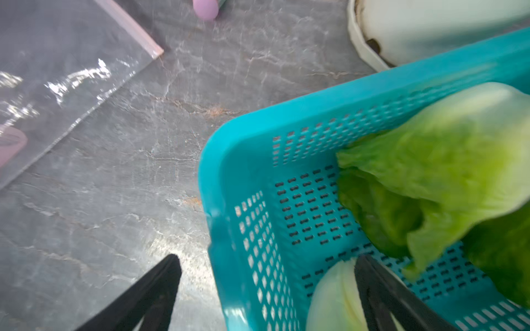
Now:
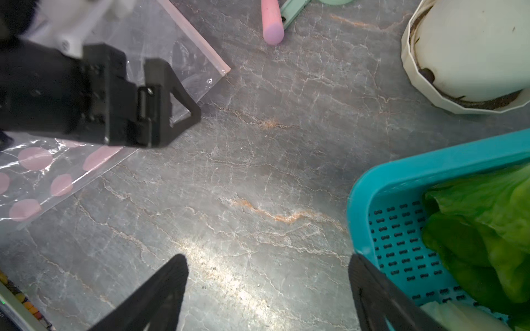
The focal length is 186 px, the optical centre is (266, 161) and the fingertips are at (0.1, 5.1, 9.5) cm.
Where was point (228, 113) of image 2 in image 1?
[167, 103]
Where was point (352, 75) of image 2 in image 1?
[300, 51]
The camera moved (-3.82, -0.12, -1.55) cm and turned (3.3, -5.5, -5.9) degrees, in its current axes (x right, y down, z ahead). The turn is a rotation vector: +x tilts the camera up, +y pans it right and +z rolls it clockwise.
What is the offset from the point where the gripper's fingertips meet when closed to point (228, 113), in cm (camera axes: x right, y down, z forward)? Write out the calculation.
In image 1: (167, 103)
Lens distortion: small
Corrected for the turn = (167, 103) rotated by (-3.3, 5.5, 5.9) degrees = (196, 108)
Shift in x = 196 - 228 = -32 px
Pixels from centre = 196 - 266 = -70 px
Depth = (focal length * move right - pixels from centre * move ahead) / shift = (186 * (-3.82) - (-70) * (-1.55)) / (-32) = (-710.52 - 108.5) / (-32) = -819.02 / (-32) = 25.6 cm
Right of the camera: about -5.1 cm
Down from the camera: about -6.1 cm
Offset = (right, down, depth) - fingertips = (-5.1, -6.1, 25.6) - (0.1, 5.1, 9.5) = (-5.2, -11.2, 16.1) cm
Would the fingertips close on that exact spot? no
